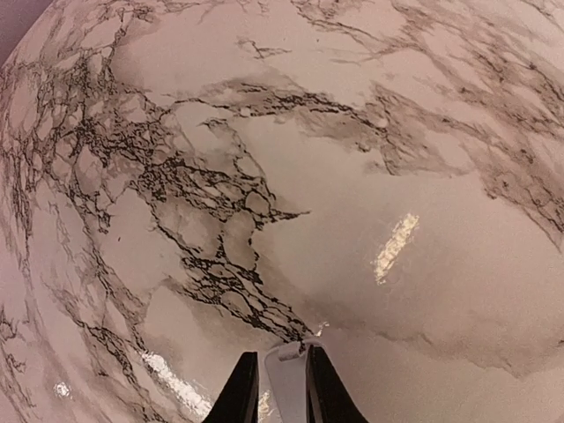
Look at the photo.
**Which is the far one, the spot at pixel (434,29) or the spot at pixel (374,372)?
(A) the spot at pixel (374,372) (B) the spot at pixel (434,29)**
(B) the spot at pixel (434,29)

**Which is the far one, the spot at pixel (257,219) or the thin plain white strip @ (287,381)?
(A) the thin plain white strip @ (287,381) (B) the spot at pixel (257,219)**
(B) the spot at pixel (257,219)

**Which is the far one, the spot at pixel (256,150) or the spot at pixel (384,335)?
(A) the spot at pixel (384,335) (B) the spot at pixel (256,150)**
(B) the spot at pixel (256,150)

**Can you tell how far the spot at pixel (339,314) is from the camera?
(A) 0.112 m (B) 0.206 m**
(A) 0.112 m

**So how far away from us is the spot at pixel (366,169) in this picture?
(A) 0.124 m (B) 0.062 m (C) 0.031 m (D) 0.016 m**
(A) 0.124 m

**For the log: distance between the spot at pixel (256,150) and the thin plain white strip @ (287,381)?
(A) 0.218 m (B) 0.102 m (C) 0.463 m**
(B) 0.102 m

